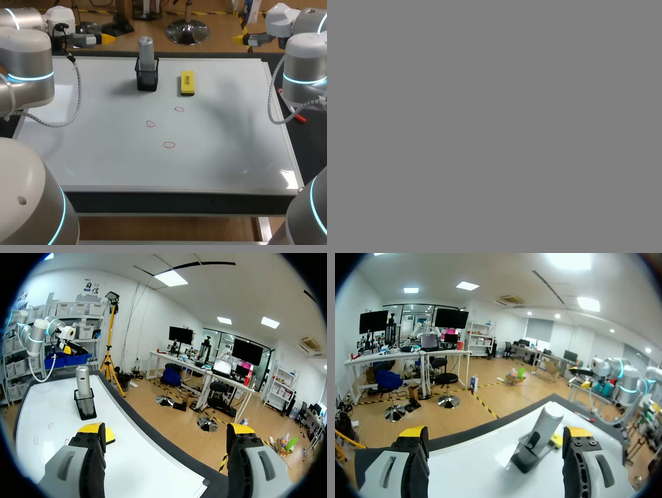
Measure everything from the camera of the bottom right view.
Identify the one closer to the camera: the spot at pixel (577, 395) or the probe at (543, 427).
The probe at (543, 427)

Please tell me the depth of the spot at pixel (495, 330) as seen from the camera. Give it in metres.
5.092m

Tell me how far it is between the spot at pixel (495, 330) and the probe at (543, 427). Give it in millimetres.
5376mm

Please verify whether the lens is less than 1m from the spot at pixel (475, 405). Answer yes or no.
No

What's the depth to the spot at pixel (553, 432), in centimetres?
20.0cm

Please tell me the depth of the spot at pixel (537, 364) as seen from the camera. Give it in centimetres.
476.5cm

